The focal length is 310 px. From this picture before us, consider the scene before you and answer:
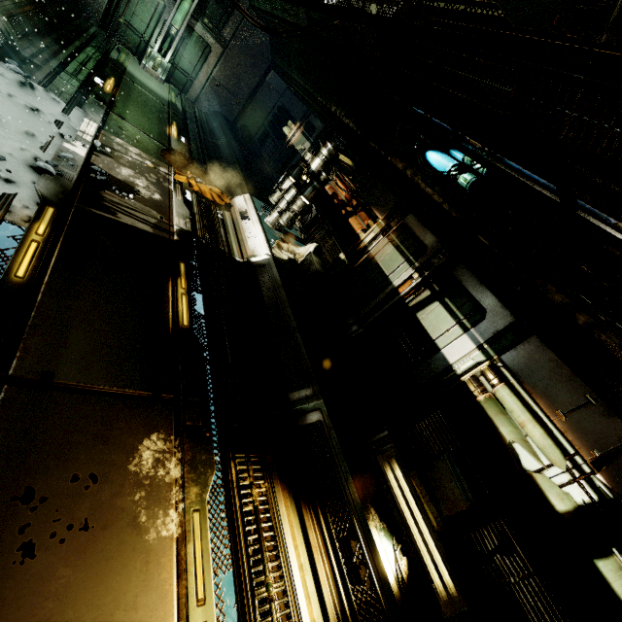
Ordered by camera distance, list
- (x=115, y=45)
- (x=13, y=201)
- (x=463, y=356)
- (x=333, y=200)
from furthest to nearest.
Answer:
(x=115, y=45), (x=333, y=200), (x=463, y=356), (x=13, y=201)

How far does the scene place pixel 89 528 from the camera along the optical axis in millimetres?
2240

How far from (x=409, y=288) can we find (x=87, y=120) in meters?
7.04

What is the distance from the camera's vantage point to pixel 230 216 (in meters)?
7.90

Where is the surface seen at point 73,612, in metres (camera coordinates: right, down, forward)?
(-1.48, 1.88, 1.93)

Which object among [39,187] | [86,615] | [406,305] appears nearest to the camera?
[86,615]

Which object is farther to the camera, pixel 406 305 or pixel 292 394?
pixel 406 305

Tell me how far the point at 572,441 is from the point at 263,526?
387 centimetres

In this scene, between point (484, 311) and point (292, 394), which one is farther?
point (484, 311)

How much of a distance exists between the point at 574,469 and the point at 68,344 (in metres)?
6.03

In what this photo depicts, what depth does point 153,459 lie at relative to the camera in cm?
284

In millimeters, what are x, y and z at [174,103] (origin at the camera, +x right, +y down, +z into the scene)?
(-4867, -7396, 11086)

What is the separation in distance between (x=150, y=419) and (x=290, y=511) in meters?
1.82

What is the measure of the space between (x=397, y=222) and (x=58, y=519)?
703cm

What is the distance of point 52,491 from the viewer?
7.33 ft

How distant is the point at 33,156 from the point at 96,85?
520cm

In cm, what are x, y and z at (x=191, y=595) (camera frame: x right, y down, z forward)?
(-90, 215, 235)

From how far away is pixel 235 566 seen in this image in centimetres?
275

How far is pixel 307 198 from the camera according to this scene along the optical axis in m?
7.18

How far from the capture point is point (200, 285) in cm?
520

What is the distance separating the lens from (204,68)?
12.5m

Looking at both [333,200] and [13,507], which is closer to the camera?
[13,507]

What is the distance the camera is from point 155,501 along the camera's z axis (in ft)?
8.61
